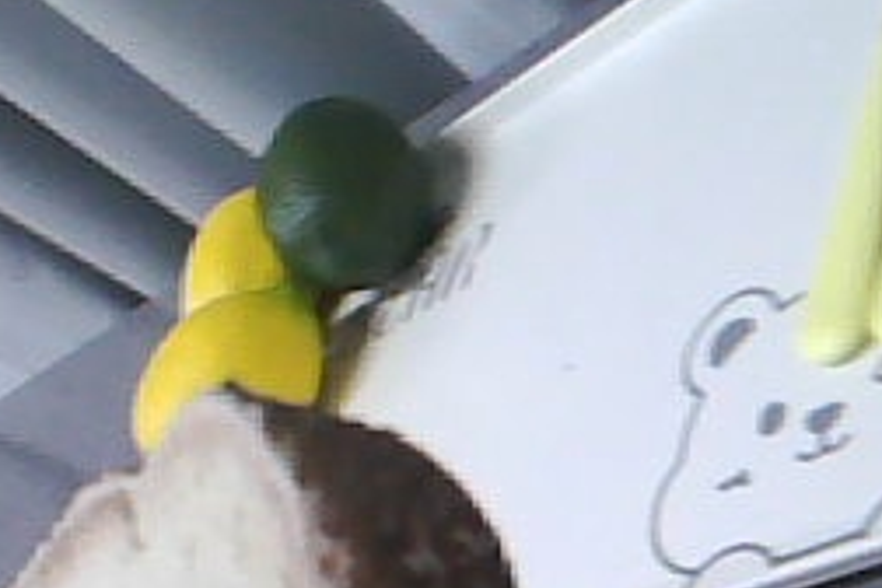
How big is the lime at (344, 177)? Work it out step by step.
Actual size ≈ 7.3 cm
Edge pixels: (344, 99), (344, 288)
Size in the image = 288 − 99 = 189 px
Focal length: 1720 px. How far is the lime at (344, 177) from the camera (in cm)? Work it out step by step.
Distance from the camera = focal length × actual size ÷ size in the image = 1720 × 7.3 ÷ 189 = 66.4 cm
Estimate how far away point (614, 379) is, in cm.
51.6
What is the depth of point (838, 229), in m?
0.454
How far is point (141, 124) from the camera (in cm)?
81.4
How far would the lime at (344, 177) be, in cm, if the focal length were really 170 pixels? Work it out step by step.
Distance from the camera = focal length × actual size ÷ size in the image = 170 × 7.3 ÷ 189 = 6.6 cm
